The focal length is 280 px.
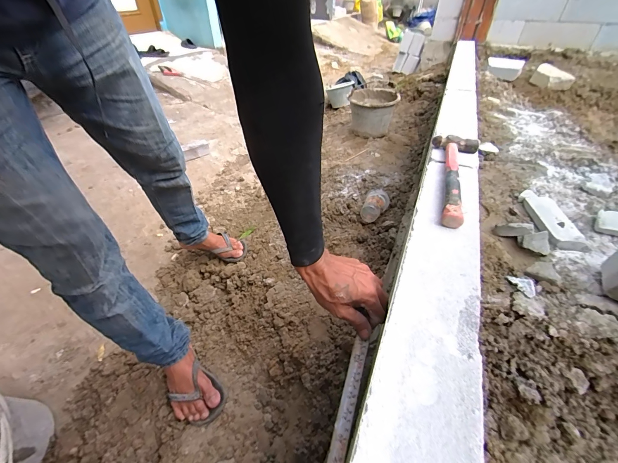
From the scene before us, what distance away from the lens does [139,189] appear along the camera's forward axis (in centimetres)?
137.4

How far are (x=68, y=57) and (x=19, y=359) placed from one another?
2.947ft

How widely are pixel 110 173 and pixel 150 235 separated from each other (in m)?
0.497

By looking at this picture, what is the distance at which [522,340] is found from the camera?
0.578 meters

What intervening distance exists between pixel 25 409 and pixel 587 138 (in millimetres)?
1970

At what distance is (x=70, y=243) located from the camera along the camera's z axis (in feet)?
1.410

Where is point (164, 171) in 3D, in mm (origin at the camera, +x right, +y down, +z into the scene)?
(-357, -148, 702)

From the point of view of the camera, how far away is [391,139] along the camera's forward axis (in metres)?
1.515

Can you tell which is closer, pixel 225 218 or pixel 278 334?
pixel 278 334

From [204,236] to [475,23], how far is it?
6.011 feet

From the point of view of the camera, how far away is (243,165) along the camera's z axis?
5.219 ft

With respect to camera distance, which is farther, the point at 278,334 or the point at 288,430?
the point at 278,334

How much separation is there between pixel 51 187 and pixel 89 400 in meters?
0.677

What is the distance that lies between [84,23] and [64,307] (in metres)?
0.901

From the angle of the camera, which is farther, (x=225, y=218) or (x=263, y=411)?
(x=225, y=218)

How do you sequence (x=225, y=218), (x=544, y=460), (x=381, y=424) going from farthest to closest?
(x=225, y=218) > (x=544, y=460) > (x=381, y=424)

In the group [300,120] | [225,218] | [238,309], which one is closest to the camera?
[300,120]

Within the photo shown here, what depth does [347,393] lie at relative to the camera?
369 mm

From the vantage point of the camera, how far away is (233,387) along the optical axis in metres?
0.690

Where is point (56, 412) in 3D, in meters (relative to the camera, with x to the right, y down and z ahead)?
(-0.663, 0.476, 0.747)

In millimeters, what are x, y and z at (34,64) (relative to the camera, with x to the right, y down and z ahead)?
(-377, -229, 390)

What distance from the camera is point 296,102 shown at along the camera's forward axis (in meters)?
0.278

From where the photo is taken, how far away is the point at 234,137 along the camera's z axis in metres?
1.756
